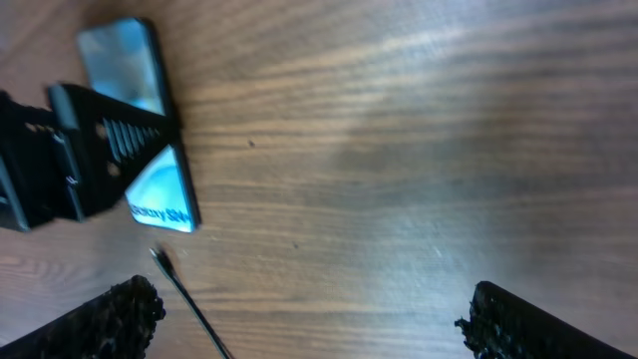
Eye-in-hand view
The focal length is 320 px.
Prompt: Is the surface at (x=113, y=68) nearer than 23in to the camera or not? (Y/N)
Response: Y

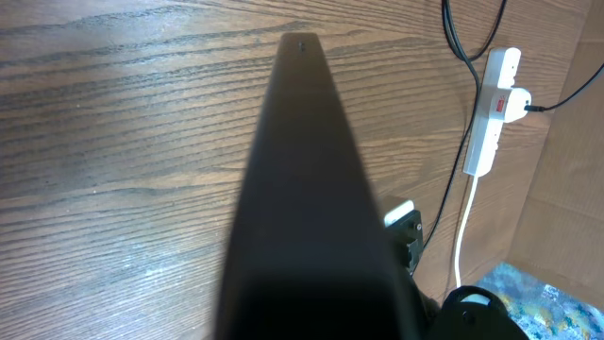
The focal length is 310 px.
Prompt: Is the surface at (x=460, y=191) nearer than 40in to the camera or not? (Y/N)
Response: Y

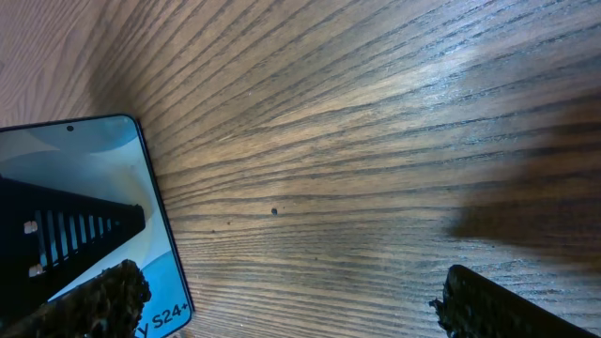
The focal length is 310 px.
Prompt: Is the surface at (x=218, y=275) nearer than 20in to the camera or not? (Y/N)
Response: Y

